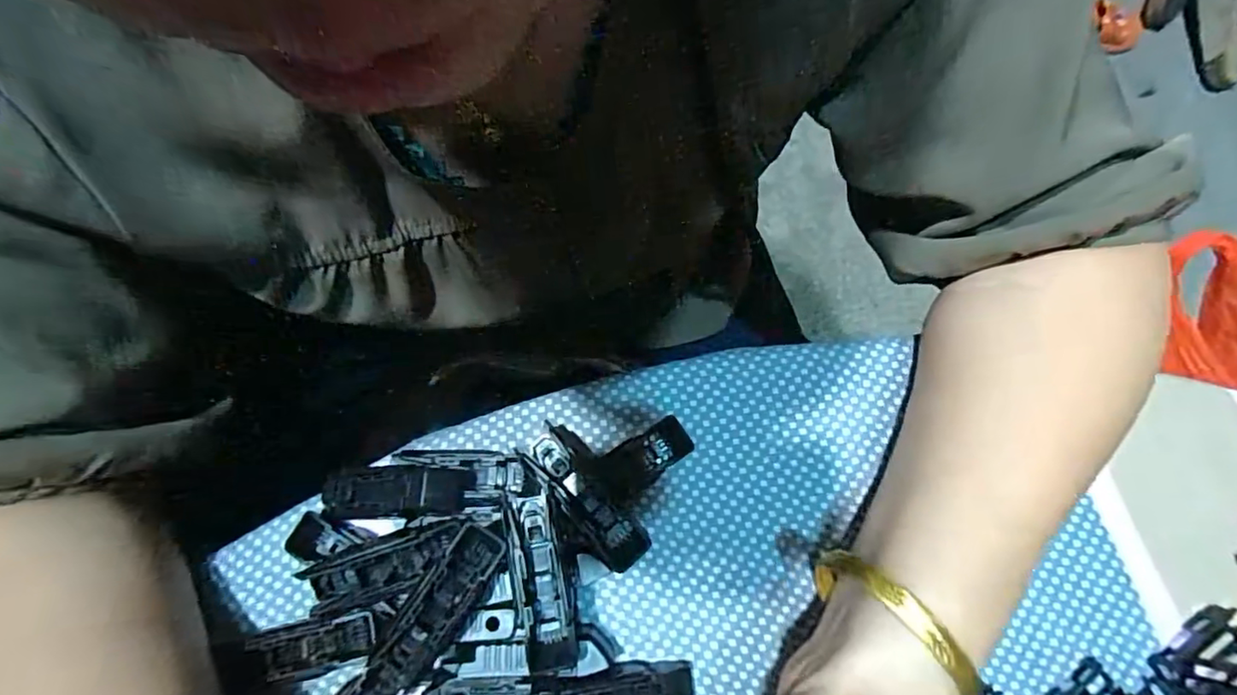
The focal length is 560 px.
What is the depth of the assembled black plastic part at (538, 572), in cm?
22.2
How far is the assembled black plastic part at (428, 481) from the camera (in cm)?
24.7
